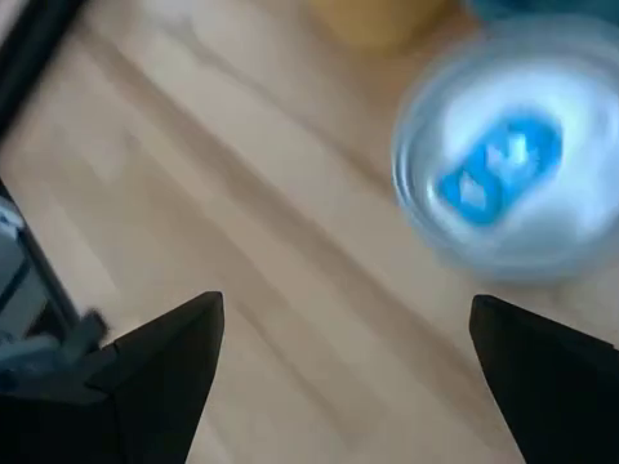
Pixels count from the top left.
- How far does point (319, 405) lie from the point of view of this shot? (in cm)
- 23 cm
- How much depth separates point (154, 423) from point (299, 164)? (in cm)
- 20 cm
- Tell me if point (451, 445) is farther away than point (27, 431). Reply YES or NO.
- YES
- Need depth of point (117, 355) from the camera. (in cm)
- 7 cm
- What's the z-distance of point (48, 41) from the camera? (in cm)
- 42 cm
